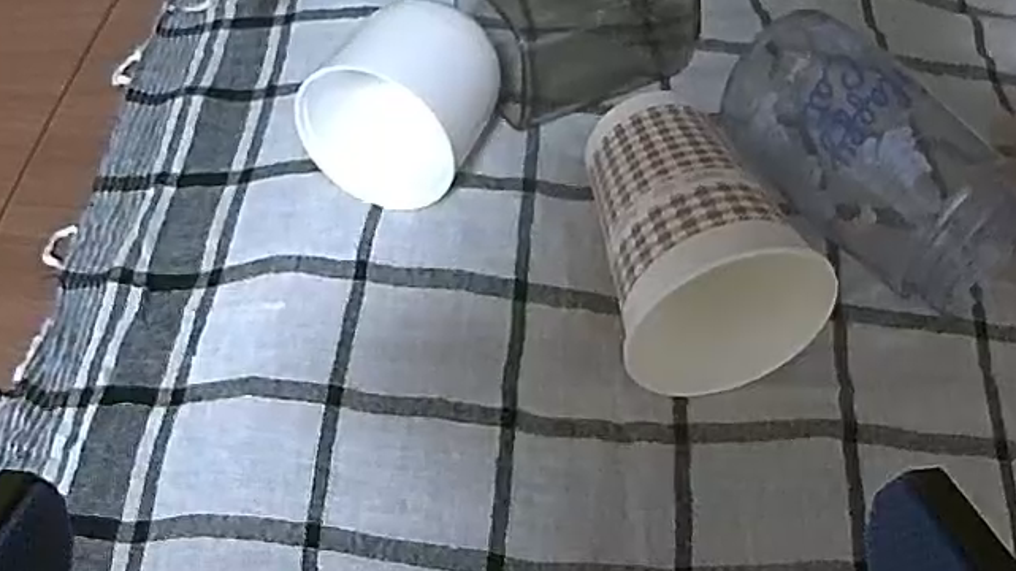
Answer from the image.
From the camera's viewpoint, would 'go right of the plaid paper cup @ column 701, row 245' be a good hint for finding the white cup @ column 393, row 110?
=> no
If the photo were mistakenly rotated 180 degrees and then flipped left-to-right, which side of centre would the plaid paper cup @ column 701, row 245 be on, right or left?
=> right
